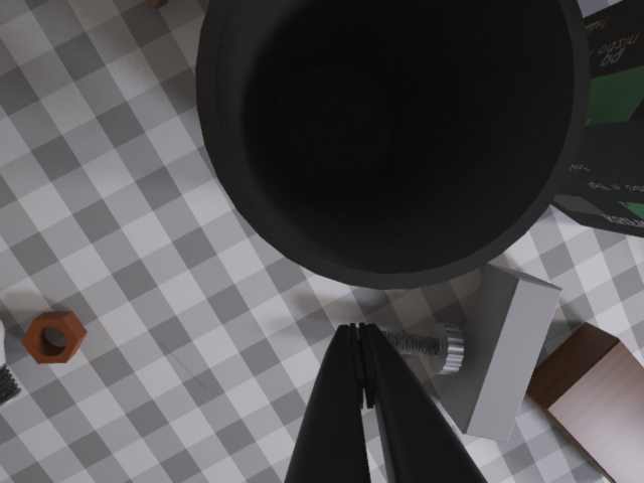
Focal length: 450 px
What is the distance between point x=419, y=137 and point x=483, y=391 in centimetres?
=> 9.3 cm
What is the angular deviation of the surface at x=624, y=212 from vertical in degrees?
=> 0°
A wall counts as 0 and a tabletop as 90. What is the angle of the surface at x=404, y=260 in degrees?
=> 7°
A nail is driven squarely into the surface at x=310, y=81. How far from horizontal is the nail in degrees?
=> 90°
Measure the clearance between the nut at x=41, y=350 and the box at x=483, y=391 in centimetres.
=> 13.9 cm
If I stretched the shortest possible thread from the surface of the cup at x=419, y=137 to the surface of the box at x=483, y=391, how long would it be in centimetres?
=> 5.3 cm
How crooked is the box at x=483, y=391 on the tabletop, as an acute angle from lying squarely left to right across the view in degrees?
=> 74°
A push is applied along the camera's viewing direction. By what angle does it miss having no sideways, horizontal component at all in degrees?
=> 12°
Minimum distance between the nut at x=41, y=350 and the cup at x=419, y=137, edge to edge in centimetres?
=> 8.7 cm
